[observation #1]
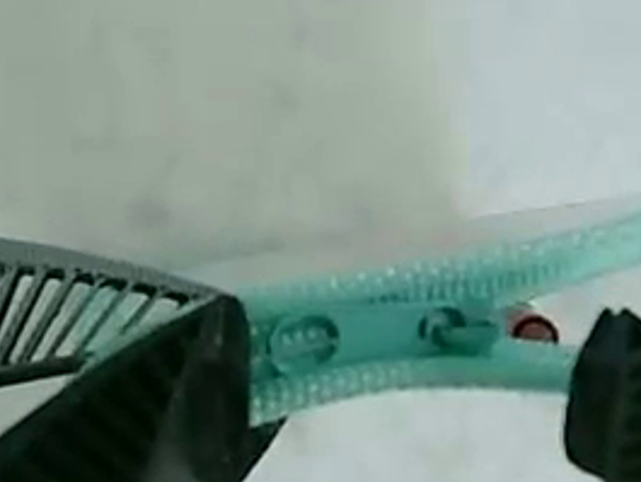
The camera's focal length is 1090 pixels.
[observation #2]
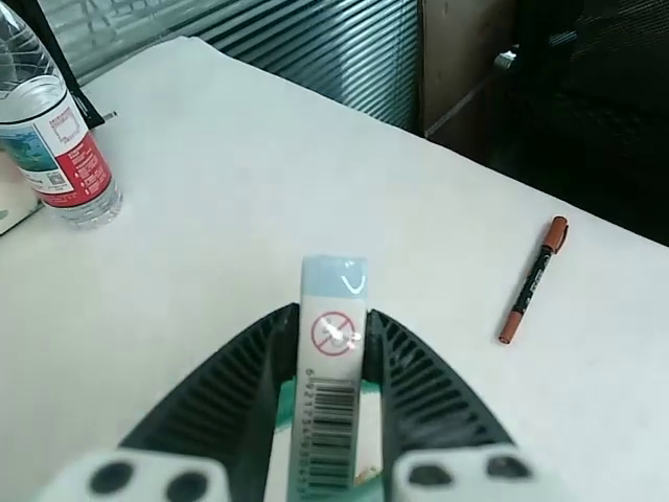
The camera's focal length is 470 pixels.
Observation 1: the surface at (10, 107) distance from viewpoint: 33.3 centimeters
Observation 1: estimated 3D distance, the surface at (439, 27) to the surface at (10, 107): 14.0 centimeters
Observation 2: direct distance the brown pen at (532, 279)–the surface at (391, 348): 26.8 centimeters
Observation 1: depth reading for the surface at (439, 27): 35.7 centimeters
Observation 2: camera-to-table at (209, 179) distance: 43.2 centimeters
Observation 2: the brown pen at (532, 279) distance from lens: 35.1 centimeters
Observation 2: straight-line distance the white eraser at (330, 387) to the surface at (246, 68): 48.1 centimeters
